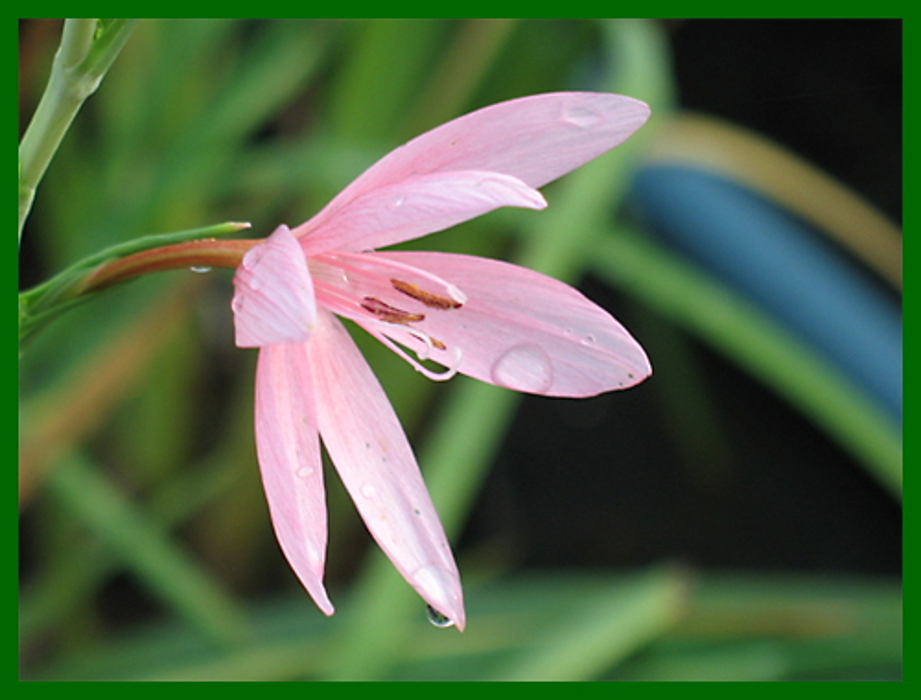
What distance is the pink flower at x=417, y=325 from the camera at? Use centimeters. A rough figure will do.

13 centimeters

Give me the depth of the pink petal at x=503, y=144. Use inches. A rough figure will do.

5 inches

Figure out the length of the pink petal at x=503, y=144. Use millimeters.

34 millimeters

